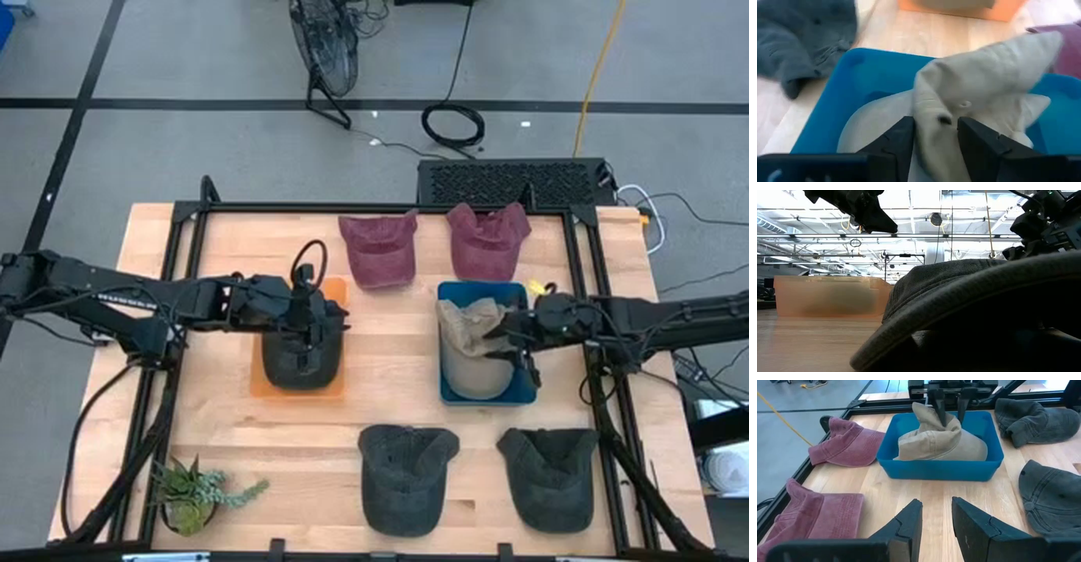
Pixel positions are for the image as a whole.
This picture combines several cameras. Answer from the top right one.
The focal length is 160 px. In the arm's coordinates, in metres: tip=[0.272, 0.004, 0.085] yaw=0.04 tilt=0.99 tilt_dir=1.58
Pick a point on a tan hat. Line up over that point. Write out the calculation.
Tan hat: at (933, 109)
Going straight down, the gripper lands at: (935, 120)
Offset right in the picture ≈ -0.003 m
Offset up in the picture ≈ 0.000 m
Picture right, in the arm's axes = (cos(yaw), sin(yaw)) = (cos(0.04), sin(0.04)) = (0.999, 0.040)
Picture up, in the arm's axes = (-sin(yaw), cos(yaw)) = (-0.040, 0.999)
Move = offset right × picture right + offset up × picture up = -0.003 × (0.999, 0.040) + 0.000 × (-0.040, 0.999) = (-0.003, 0.000) m
Target = tip + move = (0.272, 0.004) + (-0.003, 0.000) = (0.269, 0.004) m
Distance to move = √((-0.003)² + 0.000²) = 0.003 m
Lined up before moving (within 0.02 m)? 0.003 < 0.02, so yes
